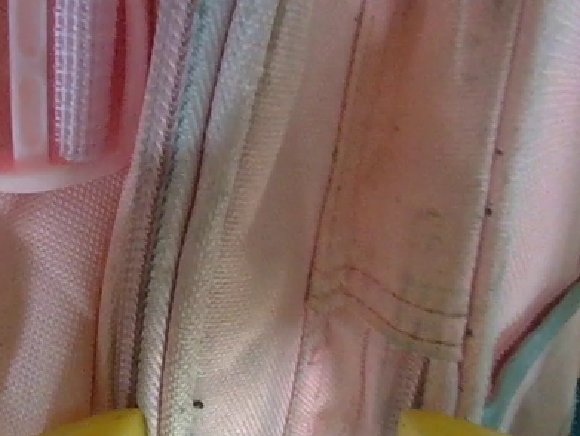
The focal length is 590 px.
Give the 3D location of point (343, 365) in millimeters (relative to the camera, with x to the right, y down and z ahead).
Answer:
(10, 28, 113)

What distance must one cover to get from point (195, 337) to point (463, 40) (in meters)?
0.07

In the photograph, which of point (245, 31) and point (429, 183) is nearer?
point (245, 31)

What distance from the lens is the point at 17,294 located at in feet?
0.29

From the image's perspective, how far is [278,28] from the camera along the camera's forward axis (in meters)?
0.09

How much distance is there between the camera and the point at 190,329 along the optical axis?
3.50 inches

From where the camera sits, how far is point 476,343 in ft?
0.33

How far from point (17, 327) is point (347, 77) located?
0.07 m

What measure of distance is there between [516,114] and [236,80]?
4.8cm

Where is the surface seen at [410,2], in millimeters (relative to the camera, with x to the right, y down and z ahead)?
(23, -41, 112)

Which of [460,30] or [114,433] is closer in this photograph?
[114,433]

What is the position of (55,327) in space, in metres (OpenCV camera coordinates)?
(-0.036, 0.017, 0.089)

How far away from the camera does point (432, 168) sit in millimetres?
105

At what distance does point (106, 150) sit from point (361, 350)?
0.195ft

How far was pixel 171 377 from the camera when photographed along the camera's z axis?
3.49 inches

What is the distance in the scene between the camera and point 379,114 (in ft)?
0.38

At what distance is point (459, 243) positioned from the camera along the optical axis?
101 millimetres

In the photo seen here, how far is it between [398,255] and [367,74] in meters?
0.04

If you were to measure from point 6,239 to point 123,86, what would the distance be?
29 mm

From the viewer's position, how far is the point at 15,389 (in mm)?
89

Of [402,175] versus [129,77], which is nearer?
[129,77]
